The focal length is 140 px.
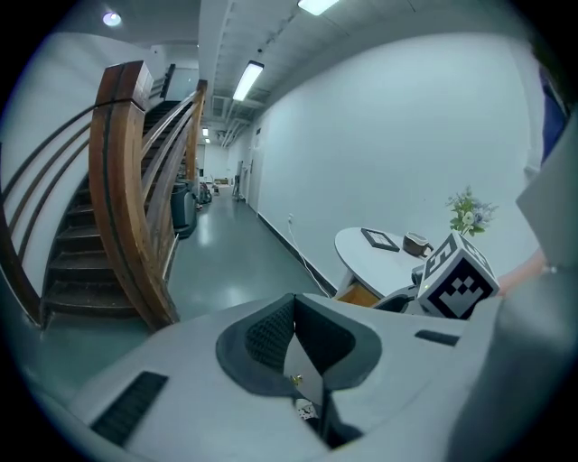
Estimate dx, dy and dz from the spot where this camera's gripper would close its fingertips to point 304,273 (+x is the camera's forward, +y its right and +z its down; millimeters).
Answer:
(1273, 129, 421)

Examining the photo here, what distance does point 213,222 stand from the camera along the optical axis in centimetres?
210.1

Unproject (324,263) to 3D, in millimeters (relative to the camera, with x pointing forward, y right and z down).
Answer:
(1213, 302, 316)

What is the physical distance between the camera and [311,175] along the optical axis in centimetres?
129.1

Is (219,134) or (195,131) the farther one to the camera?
(219,134)

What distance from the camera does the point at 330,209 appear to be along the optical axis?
111.1 cm

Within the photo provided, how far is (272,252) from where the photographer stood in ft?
5.410

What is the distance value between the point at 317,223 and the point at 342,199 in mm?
350

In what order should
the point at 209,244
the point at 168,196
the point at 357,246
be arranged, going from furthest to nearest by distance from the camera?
the point at 209,244
the point at 168,196
the point at 357,246

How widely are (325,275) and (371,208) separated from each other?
721 mm

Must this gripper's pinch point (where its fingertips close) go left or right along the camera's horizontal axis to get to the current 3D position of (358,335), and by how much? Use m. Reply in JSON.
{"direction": "right", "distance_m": 0.022}

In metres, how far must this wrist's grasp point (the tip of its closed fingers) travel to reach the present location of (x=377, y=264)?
0.321

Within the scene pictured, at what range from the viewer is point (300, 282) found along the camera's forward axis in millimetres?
1252

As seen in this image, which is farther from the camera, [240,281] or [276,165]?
[276,165]

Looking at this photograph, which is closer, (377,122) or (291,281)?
(377,122)

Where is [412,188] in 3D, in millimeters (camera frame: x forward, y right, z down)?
(582, 655, -222)

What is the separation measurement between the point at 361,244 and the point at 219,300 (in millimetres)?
1041

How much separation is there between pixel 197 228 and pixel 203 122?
3610 millimetres

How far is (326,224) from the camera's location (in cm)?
117.0

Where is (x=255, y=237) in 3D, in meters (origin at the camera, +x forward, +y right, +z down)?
(1.913, -0.526, 0.130)

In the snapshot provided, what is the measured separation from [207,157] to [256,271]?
13.417 ft

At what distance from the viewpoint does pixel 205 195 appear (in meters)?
2.988

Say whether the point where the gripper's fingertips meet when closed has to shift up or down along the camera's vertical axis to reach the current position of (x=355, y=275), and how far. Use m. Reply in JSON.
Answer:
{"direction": "down", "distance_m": 0.056}

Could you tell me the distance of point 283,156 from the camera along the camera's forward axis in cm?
173.9

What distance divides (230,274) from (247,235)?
815mm

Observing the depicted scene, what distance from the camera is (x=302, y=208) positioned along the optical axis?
1.456m

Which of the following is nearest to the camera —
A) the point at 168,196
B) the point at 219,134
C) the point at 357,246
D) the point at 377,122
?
the point at 357,246
